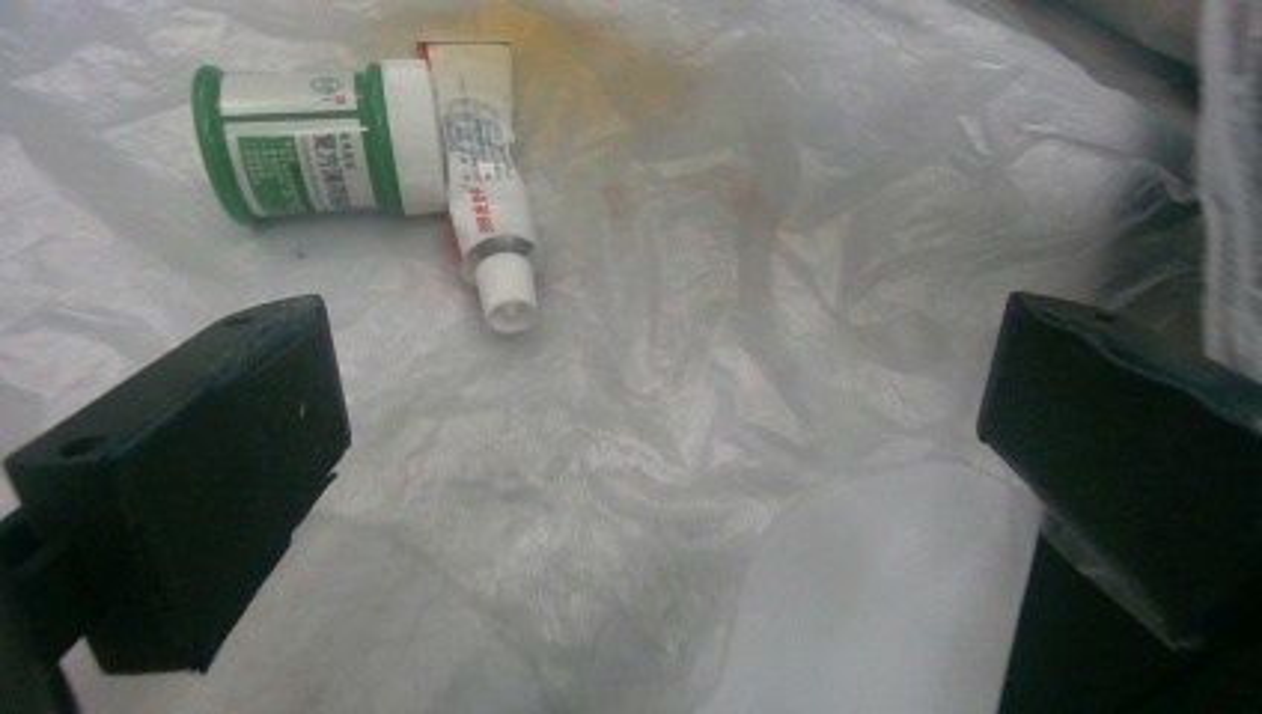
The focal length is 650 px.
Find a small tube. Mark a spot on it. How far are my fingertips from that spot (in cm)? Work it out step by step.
Where the fingertips would meet: at (660, 329), depth ≈ 10.8 cm
Small tube: at (471, 66), depth ≈ 22.2 cm
Ahead = object depth - fingertip depth = 22.2 - 10.8 = 11.4 cm
Right of the fingertips ≈ -6.0 cm
Down from the fingertips ≈ -9.6 cm
Straight-line distance = √(ahead² + right² + down²) = √(11.4² + (-6.0)² + (-9.6)²) = 16.1 cm
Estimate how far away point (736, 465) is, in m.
0.162
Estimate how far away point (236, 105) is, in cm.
15.5
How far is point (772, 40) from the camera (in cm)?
26.9
